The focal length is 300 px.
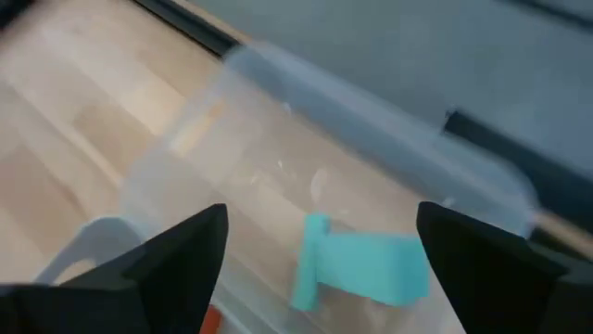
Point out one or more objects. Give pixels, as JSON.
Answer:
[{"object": "mint block", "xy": [366, 269]}]

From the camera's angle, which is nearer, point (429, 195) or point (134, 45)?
point (429, 195)

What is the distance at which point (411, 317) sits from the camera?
0.672 ft

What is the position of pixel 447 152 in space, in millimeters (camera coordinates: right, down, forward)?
(123, -10, 240)

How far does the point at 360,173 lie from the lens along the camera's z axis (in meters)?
0.244

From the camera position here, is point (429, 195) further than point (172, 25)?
No

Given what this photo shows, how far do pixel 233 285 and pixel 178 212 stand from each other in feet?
0.251

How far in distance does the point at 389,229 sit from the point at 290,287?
0.279 feet

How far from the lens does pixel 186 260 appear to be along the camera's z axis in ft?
0.256

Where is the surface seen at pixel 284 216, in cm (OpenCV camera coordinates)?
(-0.8, 4.1, 23.8)

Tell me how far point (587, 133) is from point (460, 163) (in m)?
0.101

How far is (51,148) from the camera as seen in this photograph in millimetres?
291

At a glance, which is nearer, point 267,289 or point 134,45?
point 267,289

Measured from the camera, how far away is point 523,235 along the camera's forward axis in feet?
0.694

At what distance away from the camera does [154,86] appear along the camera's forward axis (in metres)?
0.302

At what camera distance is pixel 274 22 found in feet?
1.015

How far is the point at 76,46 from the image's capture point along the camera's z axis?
13.21 inches

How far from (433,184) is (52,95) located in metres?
0.384
